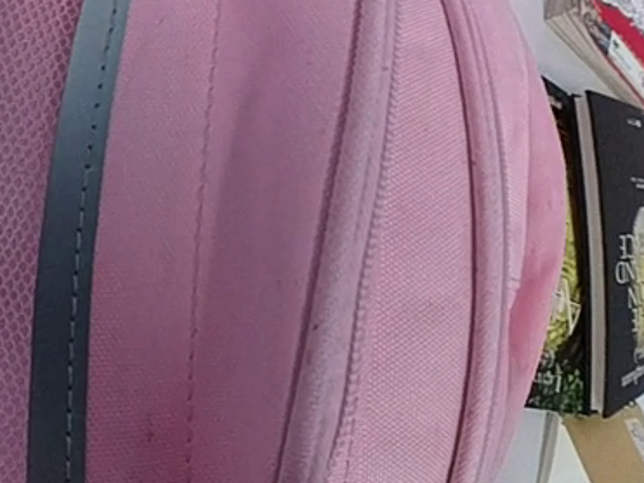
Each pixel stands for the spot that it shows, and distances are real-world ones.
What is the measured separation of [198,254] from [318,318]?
0.036 meters

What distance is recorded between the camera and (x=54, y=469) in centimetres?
11.9

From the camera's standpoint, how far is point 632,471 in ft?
1.234

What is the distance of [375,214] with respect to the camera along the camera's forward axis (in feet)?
0.369

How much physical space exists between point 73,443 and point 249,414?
44mm

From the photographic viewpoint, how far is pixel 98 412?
4.79 inches

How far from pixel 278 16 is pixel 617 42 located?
40.1 cm

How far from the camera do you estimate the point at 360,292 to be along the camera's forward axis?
10.9 centimetres

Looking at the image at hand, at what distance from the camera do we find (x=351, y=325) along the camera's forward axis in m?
0.107

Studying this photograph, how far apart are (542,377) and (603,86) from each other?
243 mm

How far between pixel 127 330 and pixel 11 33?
7.9 centimetres

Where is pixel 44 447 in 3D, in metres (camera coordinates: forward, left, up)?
(0.119, 0.063, -0.047)

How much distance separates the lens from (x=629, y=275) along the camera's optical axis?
1.251 feet

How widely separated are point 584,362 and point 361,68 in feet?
1.078

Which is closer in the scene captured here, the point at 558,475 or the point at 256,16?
the point at 256,16

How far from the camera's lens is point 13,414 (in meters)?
0.124

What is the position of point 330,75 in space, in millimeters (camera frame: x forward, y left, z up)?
(116, -2, 33)

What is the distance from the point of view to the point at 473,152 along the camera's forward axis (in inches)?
5.24

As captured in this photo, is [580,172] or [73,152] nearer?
[73,152]

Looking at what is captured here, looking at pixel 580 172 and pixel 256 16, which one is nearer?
pixel 256 16

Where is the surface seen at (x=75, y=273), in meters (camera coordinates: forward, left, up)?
(0.122, 0.054, -0.007)
